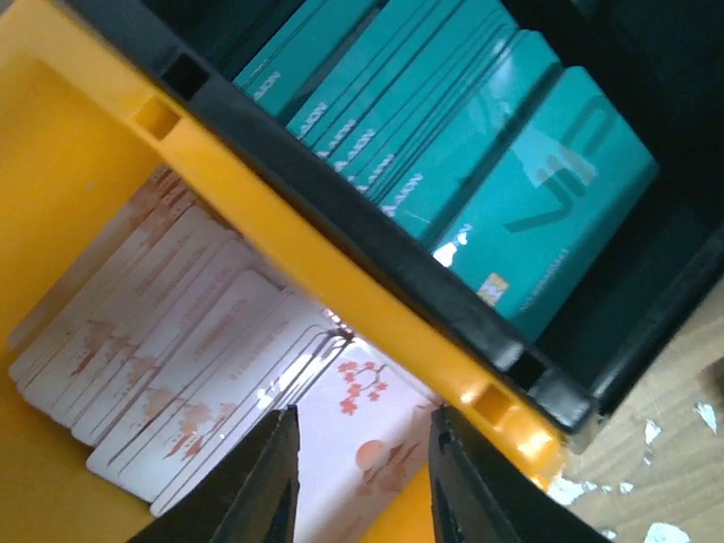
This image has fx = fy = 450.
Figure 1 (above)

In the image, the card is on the left.
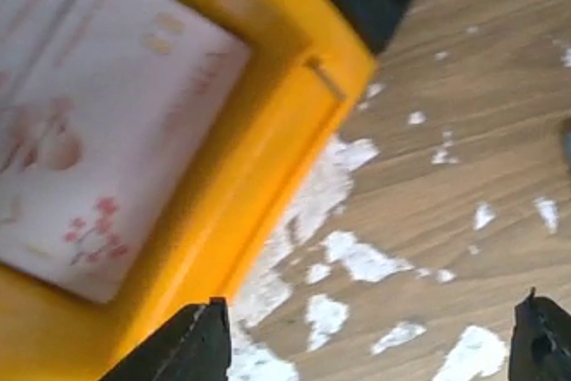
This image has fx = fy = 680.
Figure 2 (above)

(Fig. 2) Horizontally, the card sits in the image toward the left.
